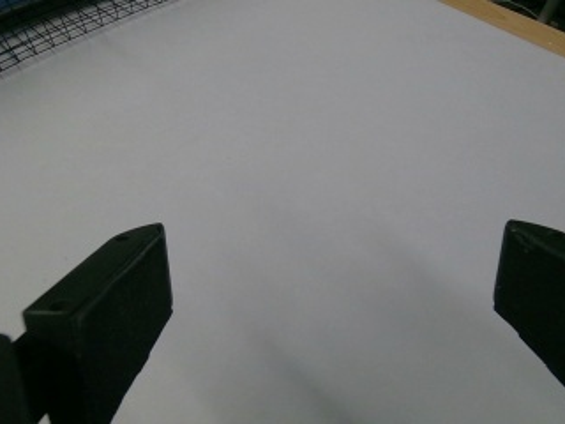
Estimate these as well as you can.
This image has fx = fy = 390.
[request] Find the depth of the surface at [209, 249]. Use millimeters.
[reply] 199 millimetres.
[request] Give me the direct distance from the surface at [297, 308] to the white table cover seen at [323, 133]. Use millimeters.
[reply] 116 millimetres.
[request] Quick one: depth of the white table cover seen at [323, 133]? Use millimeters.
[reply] 245 millimetres.
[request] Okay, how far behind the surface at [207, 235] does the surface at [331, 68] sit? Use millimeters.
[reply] 77 millimetres.
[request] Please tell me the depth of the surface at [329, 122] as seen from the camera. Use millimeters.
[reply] 250 millimetres.
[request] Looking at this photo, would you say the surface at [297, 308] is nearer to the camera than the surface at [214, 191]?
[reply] Yes.
